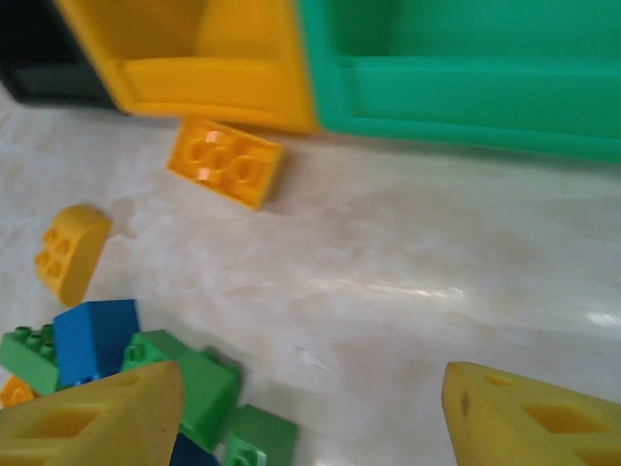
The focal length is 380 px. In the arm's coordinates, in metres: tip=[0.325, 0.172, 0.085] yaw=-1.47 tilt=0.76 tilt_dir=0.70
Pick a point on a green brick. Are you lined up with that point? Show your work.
Green brick: pixel (262, 439)
Where the gripper would land if lowered vertically: (397, 345)
Offset right in the picture: about -0.053 m
Offset up in the picture: about -0.039 m
Picture right, in the arm's axes = (cos(yaw), sin(yaw)) = (cos(-1.47), sin(-1.47)) = (0.101, -0.995)
Picture up, in the arm's axes = (-sin(yaw), cos(yaw)) = (0.995, 0.101)
Move = offset right * picture right + offset up * picture up = -0.053 * (0.101, -0.995) + (-0.039) * (0.995, 0.101) = (-0.044, 0.049) m
New position = tip + move = (0.325, 0.172) + (-0.044, 0.049) = (0.281, 0.221) m
Length of the move = sqrt((-0.044)^2 + 0.049^2) = 0.066 m
Lined up (within 0.02 m)? 0.066 >= 0.02, so no
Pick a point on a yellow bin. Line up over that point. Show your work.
Yellow bin: pixel (223, 60)
Where the gripper would land if lowered vertically: (397, 345)
Offset right in the picture: about -0.055 m
Offset up in the picture: about 0.118 m
Picture right, in the arm's axes = (cos(yaw), sin(yaw)) = (cos(-1.47), sin(-1.47)) = (0.101, -0.995)
Picture up, in the arm's axes = (-sin(yaw), cos(yaw)) = (0.995, 0.101)
Move = offset right * picture right + offset up * picture up = -0.055 * (0.101, -0.995) + 0.118 * (0.995, 0.101) = (0.112, 0.067) m
New position = tip + move = (0.325, 0.172) + (0.112, 0.067) = (0.437, 0.239) m
Length of the move = sqrt(0.112^2 + 0.067^2) = 0.131 m
Lined up before the move (within 0.02 m)? 0.131 >= 0.02, so no
